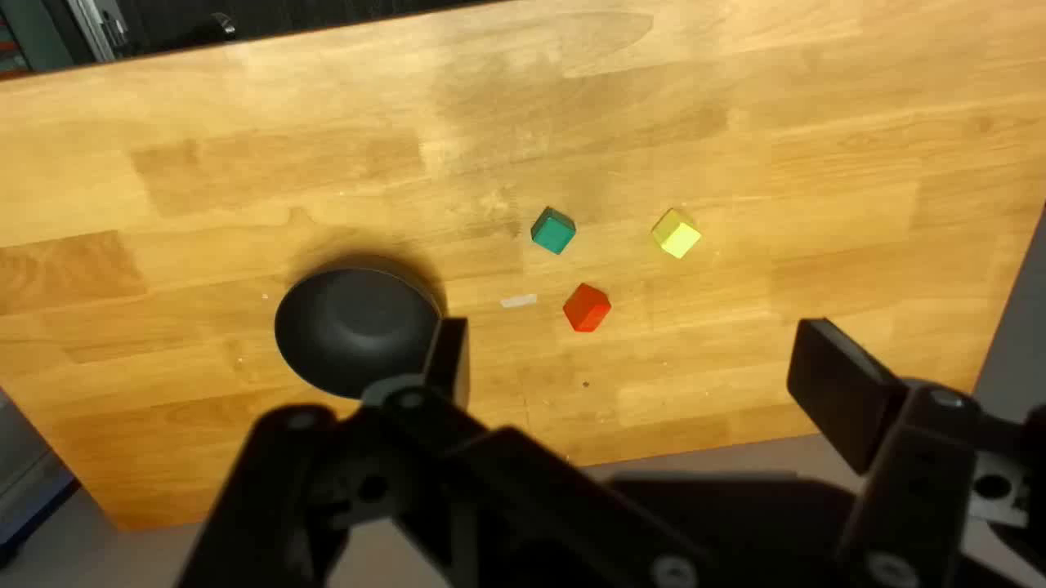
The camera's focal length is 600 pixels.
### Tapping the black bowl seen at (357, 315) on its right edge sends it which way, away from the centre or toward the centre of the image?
away from the centre

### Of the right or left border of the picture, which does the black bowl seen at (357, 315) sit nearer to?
left

